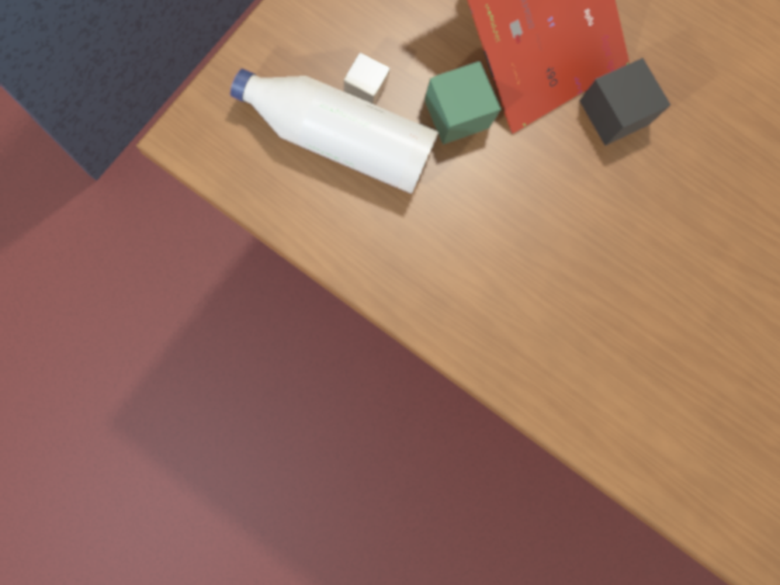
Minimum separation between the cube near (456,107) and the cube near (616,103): 10.0 cm
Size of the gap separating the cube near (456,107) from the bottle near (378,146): 0.9 cm
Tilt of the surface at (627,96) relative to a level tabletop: 0°
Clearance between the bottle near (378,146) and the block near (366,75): 1.1 cm
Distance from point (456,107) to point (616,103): 15.6 cm
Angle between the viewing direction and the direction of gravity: 10°
